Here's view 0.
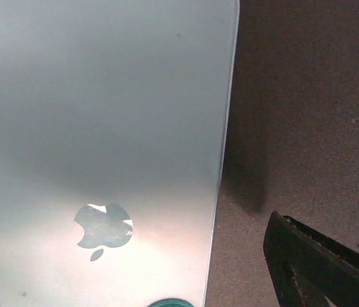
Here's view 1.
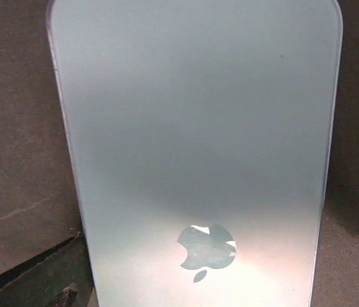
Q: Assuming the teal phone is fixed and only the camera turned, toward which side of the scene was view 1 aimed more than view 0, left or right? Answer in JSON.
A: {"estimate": "left"}
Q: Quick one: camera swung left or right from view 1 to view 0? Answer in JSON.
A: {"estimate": "right"}
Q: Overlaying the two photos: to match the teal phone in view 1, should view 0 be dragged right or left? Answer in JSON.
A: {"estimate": "right"}
